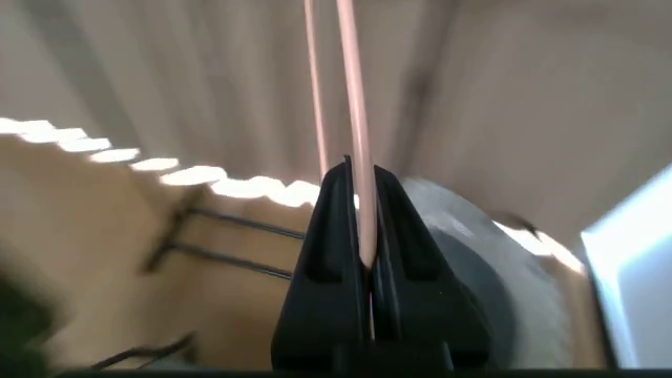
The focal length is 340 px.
Query: What depth does the camera see the surface at (618, 314) at (mm)? Answer in JSON.
Result: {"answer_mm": 1004}
Query: Let me check the distance from the surface at (618, 314) to the surface at (183, 60). (in mm) Answer in JSON.
Result: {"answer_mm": 1454}
Query: I need the actual distance from the surface at (254, 281) to the surface at (561, 109), not the on-screen one. (in mm) Answer in JSON.
Result: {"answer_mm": 1049}
Query: Estimate the distance between the camera and the surface at (410, 159). (in mm) Answer in JSON.
Result: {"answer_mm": 1201}
Query: What is the distance between the camera and the surface at (183, 60) (mm)? Answer in JSON.
Result: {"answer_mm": 939}
